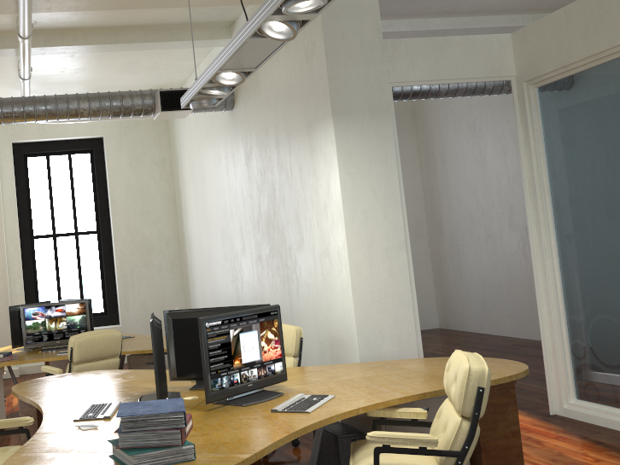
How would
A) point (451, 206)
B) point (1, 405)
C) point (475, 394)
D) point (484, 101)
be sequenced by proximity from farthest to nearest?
point (451, 206), point (484, 101), point (1, 405), point (475, 394)

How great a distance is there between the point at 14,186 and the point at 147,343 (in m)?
5.17

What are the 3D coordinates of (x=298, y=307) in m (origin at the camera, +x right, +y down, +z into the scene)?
(-0.13, 0.76, 7.88)

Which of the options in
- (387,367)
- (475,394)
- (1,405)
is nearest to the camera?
(475,394)

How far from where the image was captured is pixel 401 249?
6.85 m

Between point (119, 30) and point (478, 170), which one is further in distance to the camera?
point (478, 170)

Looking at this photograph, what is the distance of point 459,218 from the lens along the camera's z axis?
13824 millimetres

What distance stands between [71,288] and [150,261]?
313 inches

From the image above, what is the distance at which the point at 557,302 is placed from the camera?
720 centimetres

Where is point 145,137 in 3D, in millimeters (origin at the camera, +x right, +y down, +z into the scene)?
(-2843, -1663, 12995)

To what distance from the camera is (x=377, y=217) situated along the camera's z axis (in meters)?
6.79

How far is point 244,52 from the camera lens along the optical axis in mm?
4705

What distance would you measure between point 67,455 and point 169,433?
62 cm

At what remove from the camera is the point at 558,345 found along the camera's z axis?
23.7 ft

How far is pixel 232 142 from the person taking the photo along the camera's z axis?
956 centimetres

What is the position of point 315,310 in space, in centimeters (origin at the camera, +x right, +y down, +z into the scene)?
(4, 75, 745)

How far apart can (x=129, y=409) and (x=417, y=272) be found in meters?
11.6

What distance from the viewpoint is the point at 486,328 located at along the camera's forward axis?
13.4 meters

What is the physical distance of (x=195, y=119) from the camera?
11292 mm

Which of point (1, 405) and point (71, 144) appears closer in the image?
point (1, 405)

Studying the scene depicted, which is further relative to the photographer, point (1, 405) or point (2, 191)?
point (2, 191)

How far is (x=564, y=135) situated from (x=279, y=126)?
2.59 m

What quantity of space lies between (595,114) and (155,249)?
806 cm
